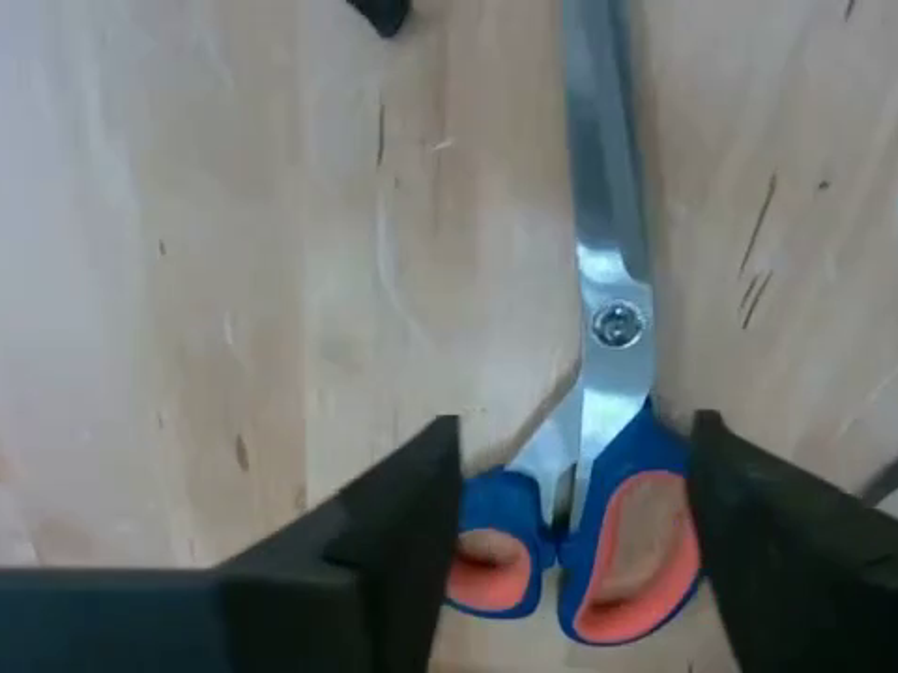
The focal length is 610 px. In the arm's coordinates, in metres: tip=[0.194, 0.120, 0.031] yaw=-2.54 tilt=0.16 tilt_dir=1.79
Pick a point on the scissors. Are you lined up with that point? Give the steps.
Scissors: pixel (597, 412)
Going straight down, the gripper lands at: (575, 343)
Gap right in the picture ≈ 0.006 m
Gap up in the picture ≈ -0.019 m
Picture right, in the arm's axes = (cos(yaw), sin(yaw)) = (cos(-2.54), sin(-2.54)) = (-0.824, -0.566)
Picture up, in the arm's axes = (-sin(yaw), cos(yaw)) = (0.566, -0.824)
Move = gap right × picture right + gap up × picture up = 0.006 × (-0.824, -0.566) + (-0.019) × (0.566, -0.824) = (-0.016, 0.012) m
Target = tip + move = (0.194, 0.120) + (-0.016, 0.012) = (0.178, 0.132) m
Distance to move = √((-0.016)² + 0.012²) = 0.02000 m
Lined up (within 0.02 m)? 0.02000 ≥ 0.02, so no
